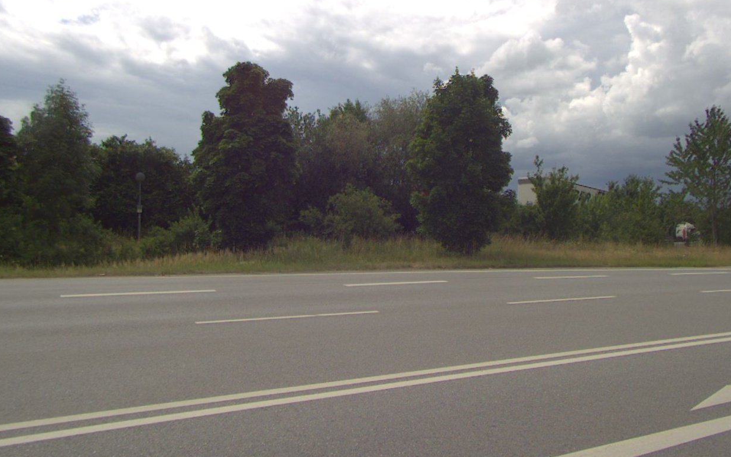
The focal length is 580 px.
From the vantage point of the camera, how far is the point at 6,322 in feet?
24.3

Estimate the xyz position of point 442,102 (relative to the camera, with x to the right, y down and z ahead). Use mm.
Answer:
(3399, -5421, 26108)

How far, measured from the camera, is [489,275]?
15.2 metres

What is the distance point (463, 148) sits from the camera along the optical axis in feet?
92.6

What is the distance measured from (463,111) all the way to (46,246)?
1780 cm

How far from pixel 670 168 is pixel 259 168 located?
98.0ft

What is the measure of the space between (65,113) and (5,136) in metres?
2.83

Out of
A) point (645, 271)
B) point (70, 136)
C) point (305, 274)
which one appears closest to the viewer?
point (305, 274)

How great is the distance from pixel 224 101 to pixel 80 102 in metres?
7.14

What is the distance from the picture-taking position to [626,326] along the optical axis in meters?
8.30

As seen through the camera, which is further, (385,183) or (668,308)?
(385,183)

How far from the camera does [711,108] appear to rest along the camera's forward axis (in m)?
39.4

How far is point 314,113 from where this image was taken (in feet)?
121

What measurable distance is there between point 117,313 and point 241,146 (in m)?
15.5

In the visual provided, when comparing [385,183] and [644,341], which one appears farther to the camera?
[385,183]

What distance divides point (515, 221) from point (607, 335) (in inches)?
1179

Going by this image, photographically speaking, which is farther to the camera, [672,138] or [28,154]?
[672,138]

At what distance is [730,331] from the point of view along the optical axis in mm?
8258

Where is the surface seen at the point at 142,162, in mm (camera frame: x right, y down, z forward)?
(-12388, -3498, 31708)

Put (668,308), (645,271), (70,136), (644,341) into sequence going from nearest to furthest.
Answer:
1. (644,341)
2. (668,308)
3. (645,271)
4. (70,136)

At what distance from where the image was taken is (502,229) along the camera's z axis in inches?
1468

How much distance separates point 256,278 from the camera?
1345 cm

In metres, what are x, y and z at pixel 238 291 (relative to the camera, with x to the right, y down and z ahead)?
(-2.45, 1.15, 11.06)
